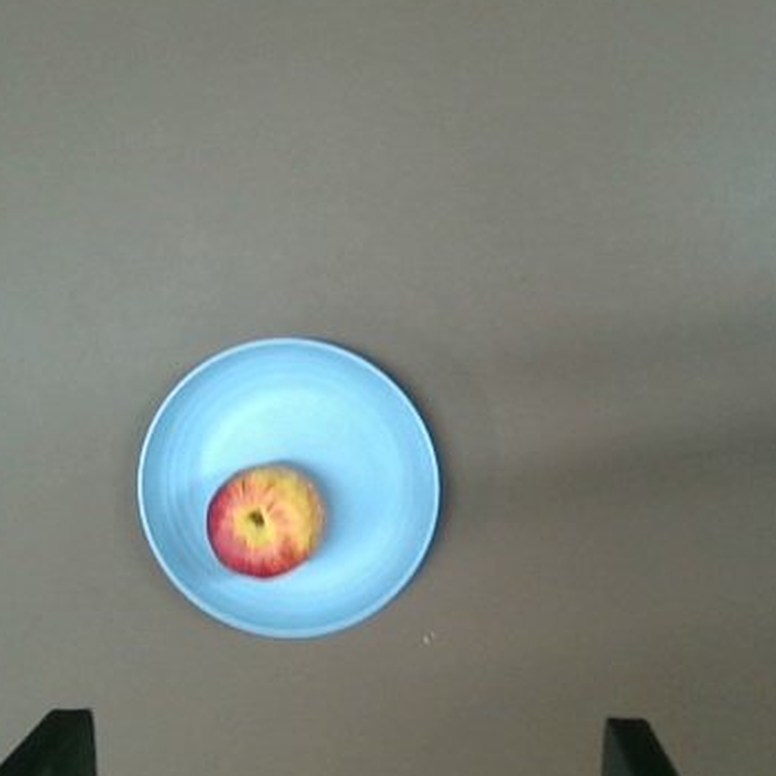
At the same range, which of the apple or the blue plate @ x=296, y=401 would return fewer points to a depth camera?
the apple
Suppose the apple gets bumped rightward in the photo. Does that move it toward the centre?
yes
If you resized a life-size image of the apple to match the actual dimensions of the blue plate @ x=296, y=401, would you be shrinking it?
no
